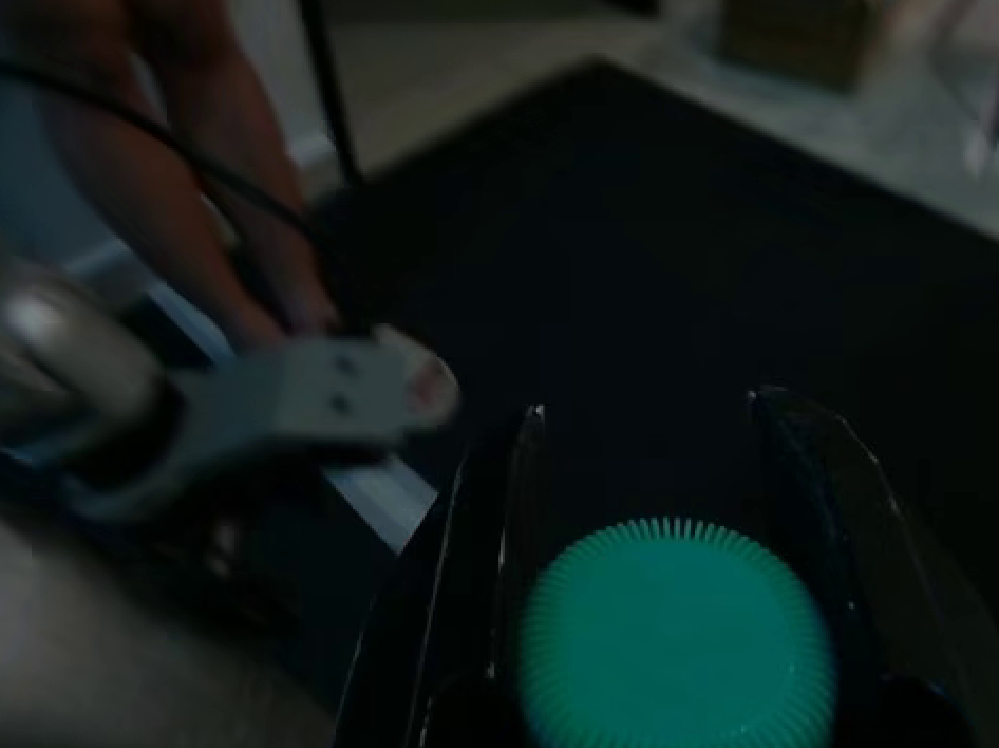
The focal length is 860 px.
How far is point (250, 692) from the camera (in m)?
0.303
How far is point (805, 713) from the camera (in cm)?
6.7
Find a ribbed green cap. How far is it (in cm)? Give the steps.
Pixel: (679, 668)
Endpoints: (520, 658), (831, 658)
Apparent size = 831 − 520 = 311 px
True size ≈ 2.6 cm
Distance from the camera = focal length × true size ÷ apparent size = 860 × 2.6 ÷ 311 = 7.2 cm
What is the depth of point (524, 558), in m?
0.082
